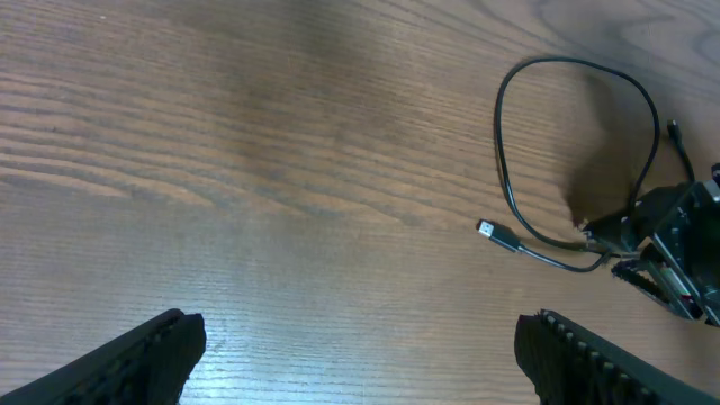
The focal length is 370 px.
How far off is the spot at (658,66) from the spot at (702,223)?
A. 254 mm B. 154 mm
A
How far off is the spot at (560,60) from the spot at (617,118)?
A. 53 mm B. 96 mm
B
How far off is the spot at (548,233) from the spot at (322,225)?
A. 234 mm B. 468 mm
A
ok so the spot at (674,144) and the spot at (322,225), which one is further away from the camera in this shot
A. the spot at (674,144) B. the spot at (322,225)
A
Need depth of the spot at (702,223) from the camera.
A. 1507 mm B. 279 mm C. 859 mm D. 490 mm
B
